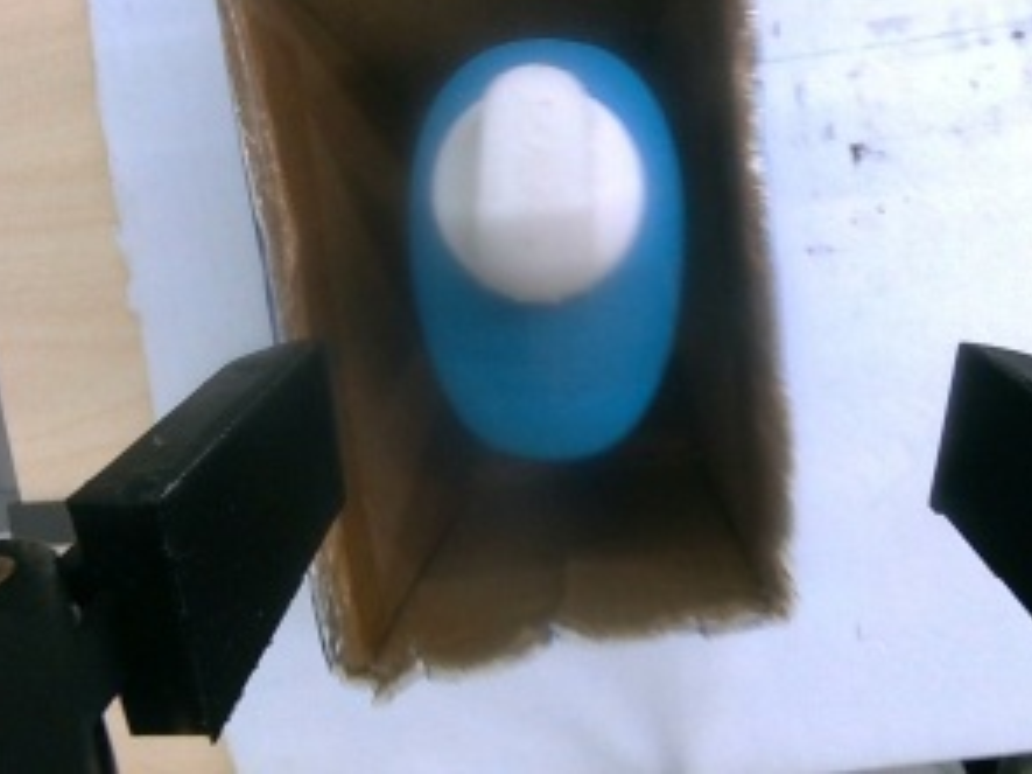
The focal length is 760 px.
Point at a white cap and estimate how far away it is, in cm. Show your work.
Pixel: (547, 180)
Edges: (463, 264), (611, 115)
Apparent size = √((611 - 463)² + (264 - 115)²) = 210 px
True size ≈ 3.2 cm
Distance from the camera = focal length × true size / apparent size = 760 × 3.2 / 210 = 11.6 cm
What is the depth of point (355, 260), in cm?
18.4
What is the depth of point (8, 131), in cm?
32.0
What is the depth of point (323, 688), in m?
0.322
